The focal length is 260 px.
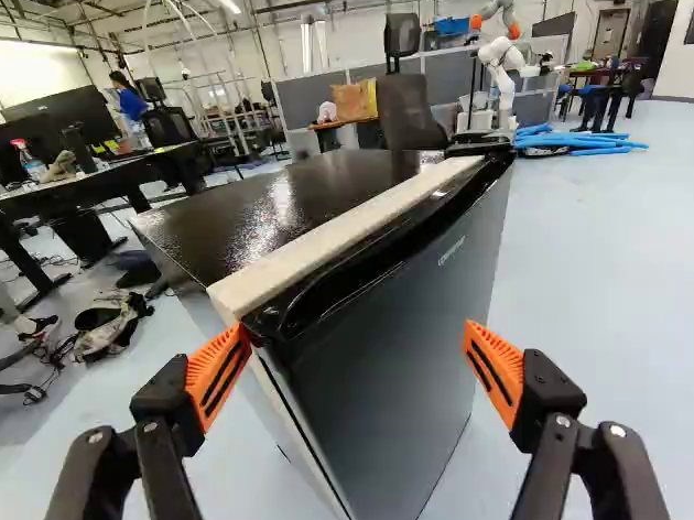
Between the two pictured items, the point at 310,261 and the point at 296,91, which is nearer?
the point at 310,261

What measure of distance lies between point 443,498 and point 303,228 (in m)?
0.809

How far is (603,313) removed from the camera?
1031 mm

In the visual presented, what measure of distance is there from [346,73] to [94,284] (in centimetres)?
309.9

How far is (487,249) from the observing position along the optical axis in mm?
436

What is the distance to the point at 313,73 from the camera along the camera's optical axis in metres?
2.919

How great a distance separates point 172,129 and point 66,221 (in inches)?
54.44

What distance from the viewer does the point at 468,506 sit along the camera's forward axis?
613 mm

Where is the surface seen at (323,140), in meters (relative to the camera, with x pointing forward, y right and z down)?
(3.094, -0.266, -1.363)

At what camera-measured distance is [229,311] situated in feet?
0.609

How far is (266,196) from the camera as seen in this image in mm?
396

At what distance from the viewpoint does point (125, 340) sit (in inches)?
55.19

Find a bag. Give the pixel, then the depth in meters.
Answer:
(107, 323), 1.383 meters

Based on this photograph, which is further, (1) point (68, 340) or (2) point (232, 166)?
(2) point (232, 166)

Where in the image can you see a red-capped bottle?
[31, 161]

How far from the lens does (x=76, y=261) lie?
260.7cm

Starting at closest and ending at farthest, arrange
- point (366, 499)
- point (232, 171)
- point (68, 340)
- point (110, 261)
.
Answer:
point (366, 499) < point (68, 340) < point (110, 261) < point (232, 171)

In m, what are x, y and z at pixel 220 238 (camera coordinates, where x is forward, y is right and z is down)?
(0.292, -0.136, -0.022)

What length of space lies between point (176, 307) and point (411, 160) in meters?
1.691
